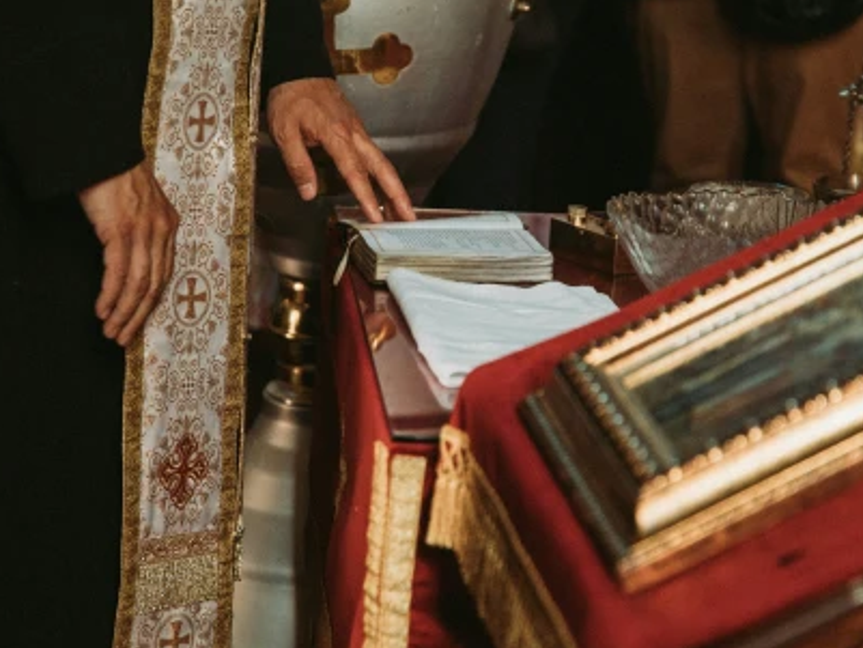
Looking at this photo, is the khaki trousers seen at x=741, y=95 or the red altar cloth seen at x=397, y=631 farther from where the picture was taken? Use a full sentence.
As for the khaki trousers seen at x=741, y=95 and the red altar cloth seen at x=397, y=631, the farther away is the khaki trousers.
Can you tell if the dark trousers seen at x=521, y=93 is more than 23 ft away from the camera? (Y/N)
N
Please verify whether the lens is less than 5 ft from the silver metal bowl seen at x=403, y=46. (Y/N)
N
